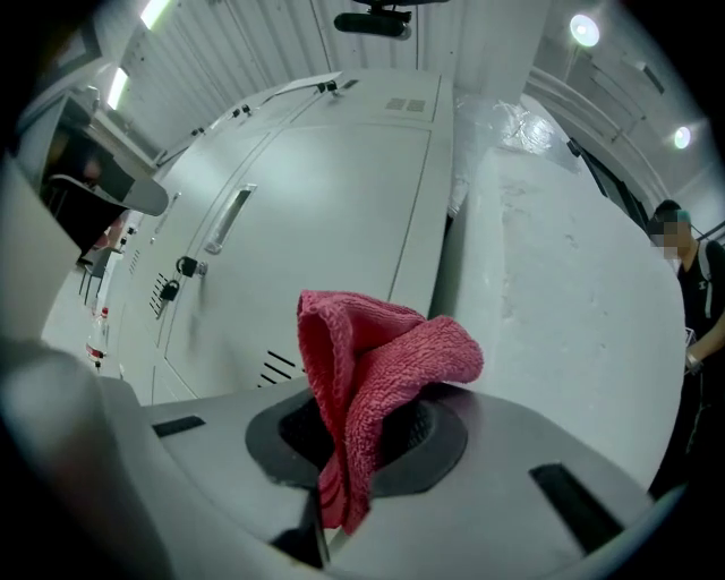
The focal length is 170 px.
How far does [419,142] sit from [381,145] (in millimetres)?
50

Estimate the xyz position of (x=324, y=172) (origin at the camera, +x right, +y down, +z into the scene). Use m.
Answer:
(-0.043, -0.130, 0.174)

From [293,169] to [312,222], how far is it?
0.10 meters

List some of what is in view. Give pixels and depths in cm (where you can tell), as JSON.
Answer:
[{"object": "red cloth", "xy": [375, 385]}, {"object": "pale locker doors", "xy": [307, 215], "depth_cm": 15.8}]

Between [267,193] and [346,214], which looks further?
[267,193]

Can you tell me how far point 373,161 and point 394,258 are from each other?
12.7cm

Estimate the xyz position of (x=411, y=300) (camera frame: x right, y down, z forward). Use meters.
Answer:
(0.037, 0.011, 0.122)

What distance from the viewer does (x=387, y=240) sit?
0.14 meters

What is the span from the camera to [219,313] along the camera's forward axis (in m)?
0.14

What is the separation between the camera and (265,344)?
12.8cm

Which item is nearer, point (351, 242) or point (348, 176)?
point (351, 242)

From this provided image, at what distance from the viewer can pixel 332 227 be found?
0.15 meters

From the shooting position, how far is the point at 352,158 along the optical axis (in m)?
0.18

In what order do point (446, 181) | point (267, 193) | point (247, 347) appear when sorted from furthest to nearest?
point (267, 193)
point (446, 181)
point (247, 347)

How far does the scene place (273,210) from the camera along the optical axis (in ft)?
0.55

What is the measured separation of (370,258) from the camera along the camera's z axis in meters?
0.14

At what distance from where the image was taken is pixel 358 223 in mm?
147

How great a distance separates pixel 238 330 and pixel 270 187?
170 millimetres
